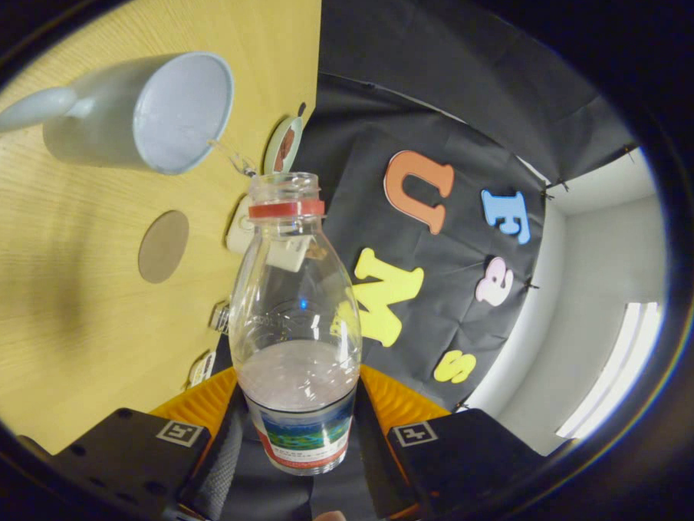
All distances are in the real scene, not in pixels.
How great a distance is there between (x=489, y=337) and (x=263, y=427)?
1404 mm

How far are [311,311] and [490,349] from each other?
1479 mm

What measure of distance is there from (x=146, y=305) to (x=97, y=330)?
0.332 ft

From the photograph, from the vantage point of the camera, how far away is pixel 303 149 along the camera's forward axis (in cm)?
81.7

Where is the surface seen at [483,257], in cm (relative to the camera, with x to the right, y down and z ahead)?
(66.0, -2.3, 108.2)

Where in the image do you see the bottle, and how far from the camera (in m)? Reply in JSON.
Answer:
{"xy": [296, 321], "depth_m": 0.088}

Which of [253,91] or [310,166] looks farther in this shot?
[310,166]

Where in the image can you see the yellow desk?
(54, 291)

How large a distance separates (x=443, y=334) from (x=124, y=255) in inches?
45.83

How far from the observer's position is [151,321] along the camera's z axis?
28.9 centimetres

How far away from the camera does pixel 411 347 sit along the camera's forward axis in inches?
39.37

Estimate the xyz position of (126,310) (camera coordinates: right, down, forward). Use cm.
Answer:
(-27.6, 7.2, 22.4)

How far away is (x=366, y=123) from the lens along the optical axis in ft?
2.853

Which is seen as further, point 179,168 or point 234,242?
point 234,242

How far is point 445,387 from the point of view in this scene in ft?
3.622

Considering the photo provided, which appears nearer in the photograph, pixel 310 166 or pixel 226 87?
pixel 226 87

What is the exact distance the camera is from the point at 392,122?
898mm

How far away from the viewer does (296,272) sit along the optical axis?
91 mm

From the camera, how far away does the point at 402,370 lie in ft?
3.280
